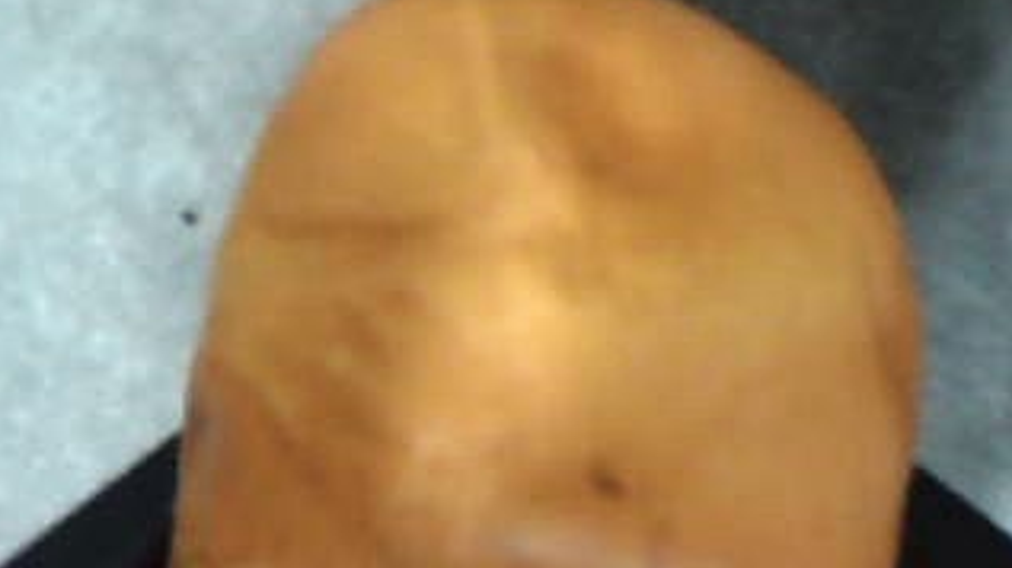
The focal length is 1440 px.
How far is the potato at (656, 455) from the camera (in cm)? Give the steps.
Real span ≈ 4.5 cm
Endpoints: (191, 405), (908, 483)
Span in the image = √((908 − 191)² + (483 − 405)²) = 721 px
Depth = focal length × real span ÷ span in the image = 1440 × 4.5 ÷ 721 = 9.0 cm
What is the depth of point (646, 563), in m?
0.080
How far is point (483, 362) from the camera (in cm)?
8.2
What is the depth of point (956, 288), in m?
0.123
